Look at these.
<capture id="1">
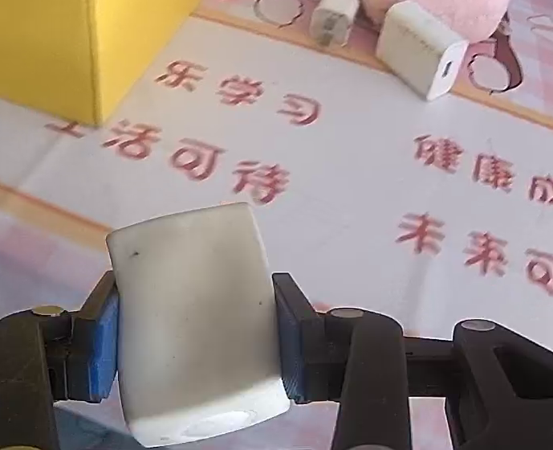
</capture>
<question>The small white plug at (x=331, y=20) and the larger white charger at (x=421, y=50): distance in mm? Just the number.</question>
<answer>67</answer>
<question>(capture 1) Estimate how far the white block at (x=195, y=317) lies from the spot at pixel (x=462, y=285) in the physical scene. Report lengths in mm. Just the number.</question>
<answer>195</answer>
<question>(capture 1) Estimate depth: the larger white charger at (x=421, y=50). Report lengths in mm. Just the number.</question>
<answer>357</answer>
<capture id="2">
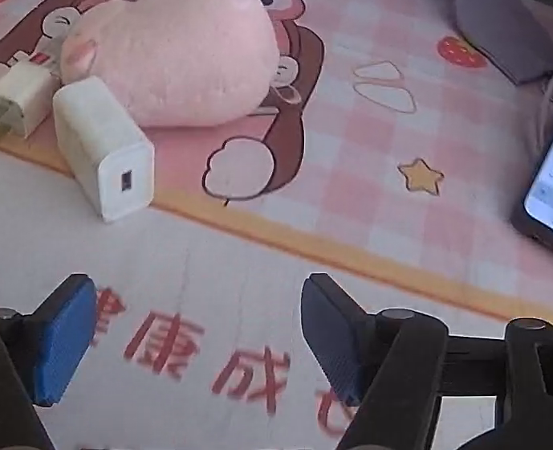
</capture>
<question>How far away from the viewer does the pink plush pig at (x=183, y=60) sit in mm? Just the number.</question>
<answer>267</answer>
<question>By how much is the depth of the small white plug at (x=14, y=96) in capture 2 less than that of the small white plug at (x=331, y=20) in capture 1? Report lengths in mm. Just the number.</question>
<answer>111</answer>
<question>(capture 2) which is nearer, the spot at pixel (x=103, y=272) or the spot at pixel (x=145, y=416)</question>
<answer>spot at pixel (x=145, y=416)</answer>
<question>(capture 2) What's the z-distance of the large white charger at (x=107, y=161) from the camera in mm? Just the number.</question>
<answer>239</answer>
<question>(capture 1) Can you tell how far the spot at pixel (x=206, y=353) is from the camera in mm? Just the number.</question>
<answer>124</answer>
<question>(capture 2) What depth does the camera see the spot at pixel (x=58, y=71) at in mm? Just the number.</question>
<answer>301</answer>
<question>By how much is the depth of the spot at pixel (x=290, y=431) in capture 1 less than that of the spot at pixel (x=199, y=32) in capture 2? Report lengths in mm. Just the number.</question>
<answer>35</answer>
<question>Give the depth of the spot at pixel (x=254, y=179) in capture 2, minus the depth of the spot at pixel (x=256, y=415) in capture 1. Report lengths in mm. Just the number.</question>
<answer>175</answer>
